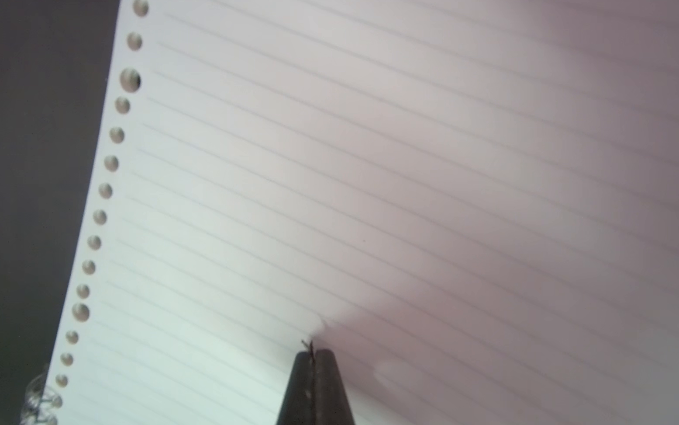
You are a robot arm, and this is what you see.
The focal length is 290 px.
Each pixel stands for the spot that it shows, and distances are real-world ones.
**Question:** Determine the distance from the point at (465, 134) to the point at (363, 128). Spell it out.
**Answer:** three centimetres

**Question:** How far is the point at (251, 165) away from the point at (261, 23)? Spell it out.
**Answer:** four centimetres

**Question:** what is distance between the point at (610, 34) and the point at (129, 393)
Spell it out.
**Answer:** nineteen centimetres

**Question:** The point at (129, 393) farther than the point at (465, 134) by? Spell it out.
**Answer:** three centimetres

**Question:** In this image, is the point at (363, 128) over 3 centimetres away from the camera?
**Answer:** yes

